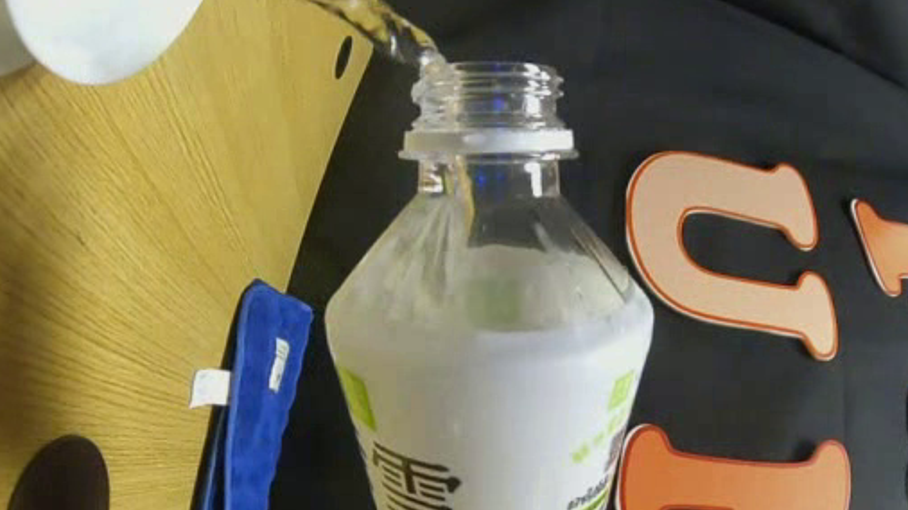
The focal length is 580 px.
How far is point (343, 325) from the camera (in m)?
0.087
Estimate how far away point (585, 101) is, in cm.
69.2
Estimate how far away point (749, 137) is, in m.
0.742
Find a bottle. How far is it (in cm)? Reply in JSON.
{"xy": [487, 318], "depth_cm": 8.1}
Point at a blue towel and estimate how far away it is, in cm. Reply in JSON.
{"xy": [271, 313], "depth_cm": 46.6}
